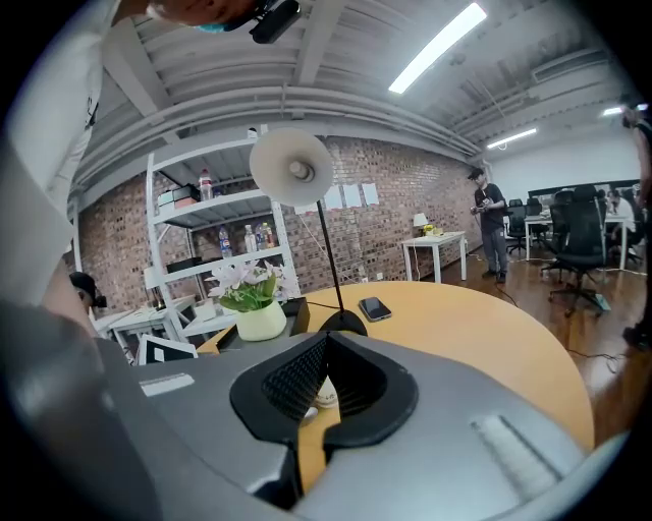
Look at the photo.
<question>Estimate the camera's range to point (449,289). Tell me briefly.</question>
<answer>0.48 m, roughly.</answer>
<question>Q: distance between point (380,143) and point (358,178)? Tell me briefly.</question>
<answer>I get 0.80 m.</answer>
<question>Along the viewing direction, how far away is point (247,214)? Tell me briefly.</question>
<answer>It's 1.41 m away.</answer>
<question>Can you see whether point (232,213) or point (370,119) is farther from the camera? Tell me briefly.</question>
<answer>point (370,119)</answer>
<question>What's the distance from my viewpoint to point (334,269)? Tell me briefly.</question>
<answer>Roughly 0.45 m.</answer>
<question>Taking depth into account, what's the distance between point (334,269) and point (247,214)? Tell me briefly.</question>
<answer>It comes to 1.36 m.</answer>
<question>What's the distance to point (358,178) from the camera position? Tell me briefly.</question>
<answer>The camera is 1.84 m from point (358,178).</answer>
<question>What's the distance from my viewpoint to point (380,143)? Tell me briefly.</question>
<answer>Looks like 1.94 m.</answer>
